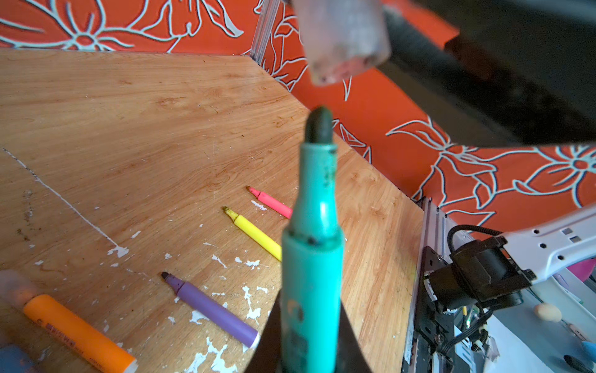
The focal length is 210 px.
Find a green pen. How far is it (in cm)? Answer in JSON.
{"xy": [317, 202], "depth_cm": 4.5}
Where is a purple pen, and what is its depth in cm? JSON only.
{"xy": [193, 297], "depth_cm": 21.9}
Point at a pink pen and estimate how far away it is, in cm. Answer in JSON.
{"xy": [264, 197], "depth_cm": 34.3}
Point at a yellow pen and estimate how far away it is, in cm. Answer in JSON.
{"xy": [264, 240], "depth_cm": 29.6}
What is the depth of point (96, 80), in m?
0.35
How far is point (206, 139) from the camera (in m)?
0.38
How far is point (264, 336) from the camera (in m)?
0.07
